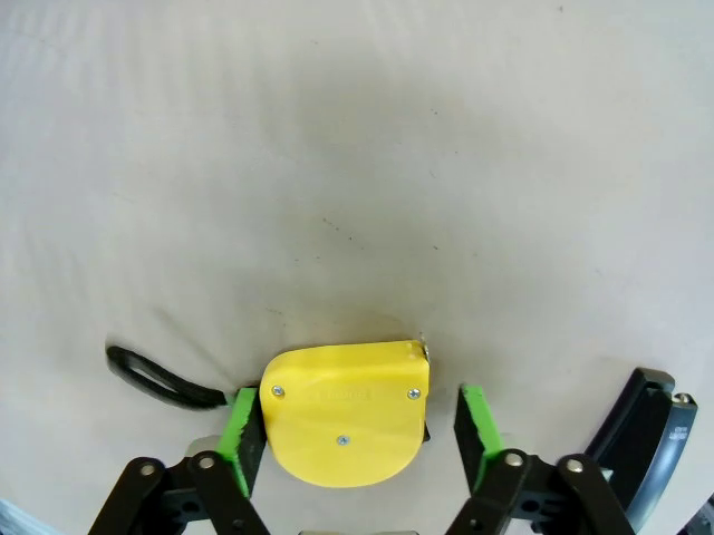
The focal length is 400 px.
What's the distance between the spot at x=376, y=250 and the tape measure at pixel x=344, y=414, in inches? 2.2 in
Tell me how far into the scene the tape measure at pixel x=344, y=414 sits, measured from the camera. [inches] 5.1 in
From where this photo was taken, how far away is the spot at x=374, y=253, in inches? 5.4 in
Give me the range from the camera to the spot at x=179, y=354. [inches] 5.7 in
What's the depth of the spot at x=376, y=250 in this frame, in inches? 5.4 in
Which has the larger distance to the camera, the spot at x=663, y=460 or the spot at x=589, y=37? the spot at x=663, y=460
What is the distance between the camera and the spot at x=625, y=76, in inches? 4.7 in
